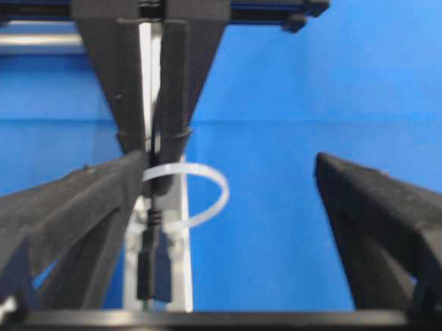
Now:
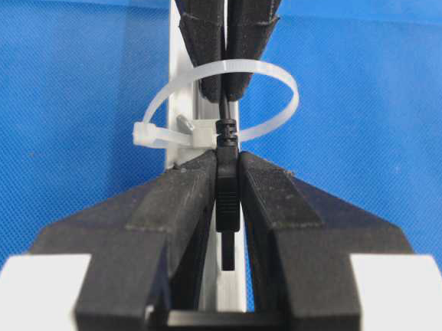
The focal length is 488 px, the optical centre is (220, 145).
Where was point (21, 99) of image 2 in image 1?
hidden
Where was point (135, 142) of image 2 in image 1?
hidden
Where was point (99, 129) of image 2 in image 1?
hidden
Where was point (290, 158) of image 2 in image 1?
[235, 240]
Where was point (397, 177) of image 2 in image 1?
[327, 251]
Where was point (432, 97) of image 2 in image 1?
hidden
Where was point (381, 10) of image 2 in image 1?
[312, 111]
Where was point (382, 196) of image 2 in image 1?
[314, 269]
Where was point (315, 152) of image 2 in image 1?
[256, 233]
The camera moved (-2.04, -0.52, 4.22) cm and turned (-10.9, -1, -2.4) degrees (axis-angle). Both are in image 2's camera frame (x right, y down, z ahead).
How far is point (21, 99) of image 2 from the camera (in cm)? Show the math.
Match in image 1: hidden, so can't triangulate
Depth ≈ 21.7 cm
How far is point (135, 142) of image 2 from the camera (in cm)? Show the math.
Match in image 1: hidden, so can't triangulate
Depth ≈ 17.6 cm
